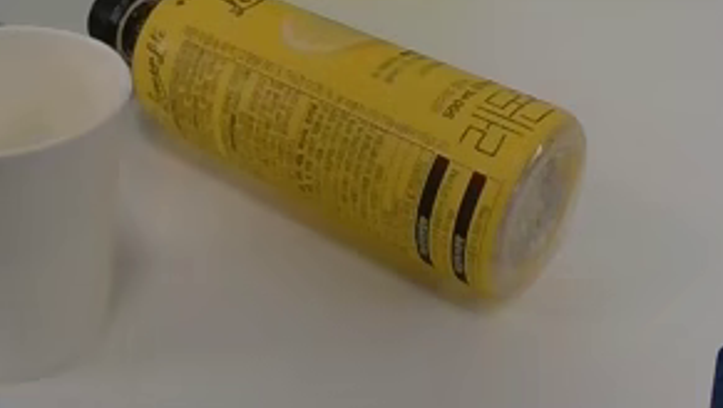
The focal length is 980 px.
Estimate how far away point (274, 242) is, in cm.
34.3
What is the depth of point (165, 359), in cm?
29.1
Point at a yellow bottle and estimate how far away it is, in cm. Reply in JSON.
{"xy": [426, 167], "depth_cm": 29.5}
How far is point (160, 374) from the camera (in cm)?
28.6
